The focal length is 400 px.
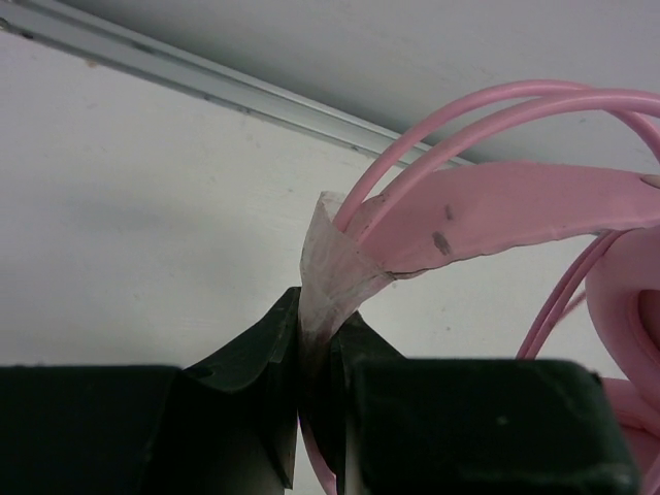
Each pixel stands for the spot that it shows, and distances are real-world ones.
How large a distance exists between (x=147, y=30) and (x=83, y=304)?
0.294 meters

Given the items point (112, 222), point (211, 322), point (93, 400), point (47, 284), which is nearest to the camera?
point (93, 400)

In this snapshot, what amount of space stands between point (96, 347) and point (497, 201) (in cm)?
36.7

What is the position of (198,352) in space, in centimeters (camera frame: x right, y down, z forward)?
(-12.5, 10.2, 39.5)

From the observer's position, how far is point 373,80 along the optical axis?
19.11 inches

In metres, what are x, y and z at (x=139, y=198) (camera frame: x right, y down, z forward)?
(-0.178, -0.047, 0.385)

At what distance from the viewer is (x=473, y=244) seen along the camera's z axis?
9.5 centimetres

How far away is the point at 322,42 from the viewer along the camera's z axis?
0.432 metres

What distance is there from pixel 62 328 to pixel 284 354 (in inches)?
13.32

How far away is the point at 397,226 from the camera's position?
0.339 ft

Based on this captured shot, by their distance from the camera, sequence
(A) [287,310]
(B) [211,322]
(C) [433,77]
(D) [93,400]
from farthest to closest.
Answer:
(C) [433,77]
(B) [211,322]
(A) [287,310]
(D) [93,400]

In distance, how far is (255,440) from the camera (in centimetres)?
5.8

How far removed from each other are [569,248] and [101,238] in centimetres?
72.6

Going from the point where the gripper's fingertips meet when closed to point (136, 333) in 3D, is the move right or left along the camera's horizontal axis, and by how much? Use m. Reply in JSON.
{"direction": "left", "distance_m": 0.169}

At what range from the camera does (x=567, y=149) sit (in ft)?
1.932

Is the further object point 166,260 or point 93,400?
point 166,260

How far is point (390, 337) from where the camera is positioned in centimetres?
50.4

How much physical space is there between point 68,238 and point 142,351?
0.119 meters

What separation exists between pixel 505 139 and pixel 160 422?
2.092ft

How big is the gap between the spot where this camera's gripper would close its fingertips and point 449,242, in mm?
66

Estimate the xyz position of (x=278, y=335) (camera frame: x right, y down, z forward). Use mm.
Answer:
(-12, 21, 99)

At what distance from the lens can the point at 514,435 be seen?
0.101 feet

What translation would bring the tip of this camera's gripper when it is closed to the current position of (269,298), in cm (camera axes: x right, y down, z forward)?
(-5.6, 3.7, 28.6)

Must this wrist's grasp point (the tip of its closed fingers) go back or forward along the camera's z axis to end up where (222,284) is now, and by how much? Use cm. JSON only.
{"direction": "forward", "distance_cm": 26.4}

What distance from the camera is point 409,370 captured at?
34 millimetres

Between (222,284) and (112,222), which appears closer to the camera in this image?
(112,222)

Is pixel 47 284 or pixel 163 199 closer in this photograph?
pixel 47 284
